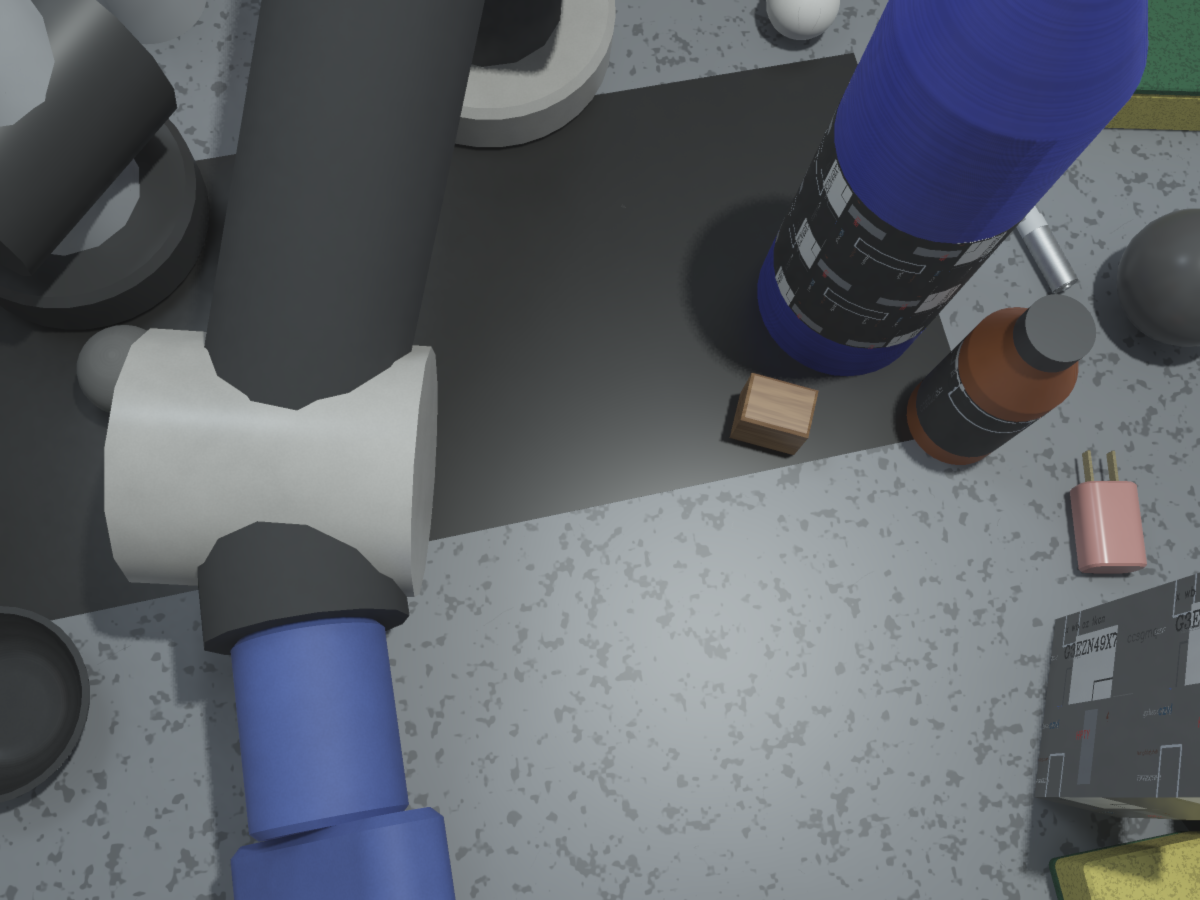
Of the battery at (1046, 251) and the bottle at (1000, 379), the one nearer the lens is the bottle.
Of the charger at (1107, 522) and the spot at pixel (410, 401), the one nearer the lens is the spot at pixel (410, 401).
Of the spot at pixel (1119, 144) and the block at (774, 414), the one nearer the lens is the block at (774, 414).
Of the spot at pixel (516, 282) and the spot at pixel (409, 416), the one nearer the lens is the spot at pixel (409, 416).
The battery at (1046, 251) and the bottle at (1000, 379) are 147 mm apart.
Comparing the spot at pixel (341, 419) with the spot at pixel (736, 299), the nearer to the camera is the spot at pixel (341, 419).
